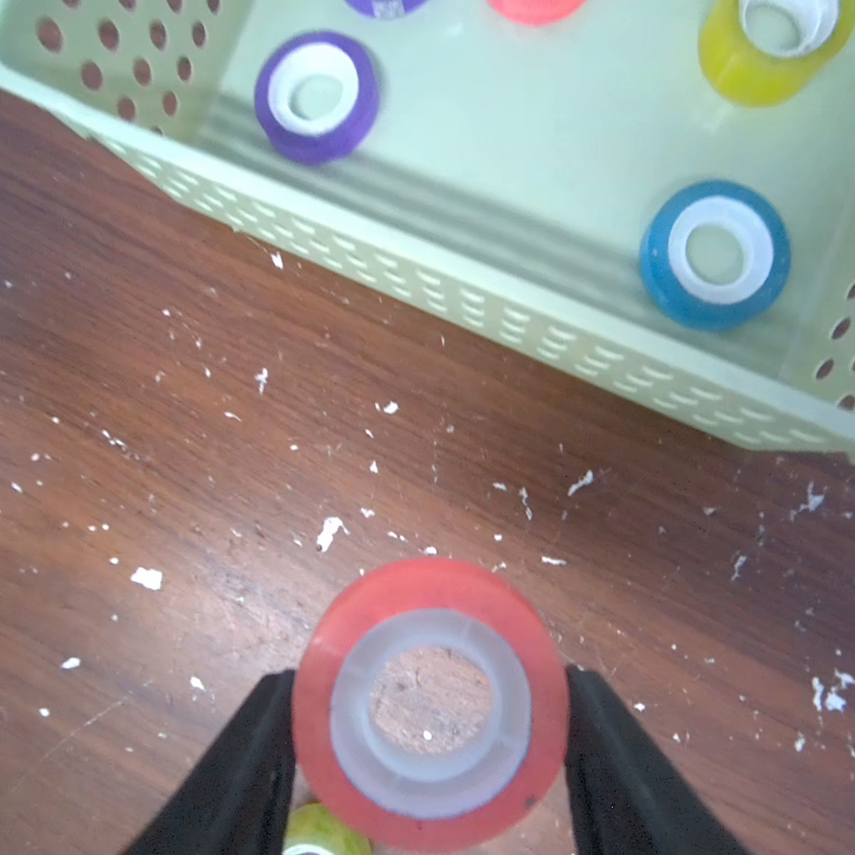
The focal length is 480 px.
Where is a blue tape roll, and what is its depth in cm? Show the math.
Position in the image: (709, 307)
Edges: (649, 292), (780, 218)
Span in pixels = √((780 − 649)² + (292 − 218)²) = 150 px
True span ≈ 5.7 cm
Depth = focal length × true span ÷ span in pixels = 480 × 5.7 ÷ 150 = 18.2 cm
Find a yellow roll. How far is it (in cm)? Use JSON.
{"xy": [756, 78], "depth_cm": 19.3}
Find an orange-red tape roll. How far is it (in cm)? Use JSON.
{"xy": [428, 583], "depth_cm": 9.5}
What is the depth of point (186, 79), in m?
0.21
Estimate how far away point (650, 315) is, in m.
0.20
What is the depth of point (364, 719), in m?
0.10
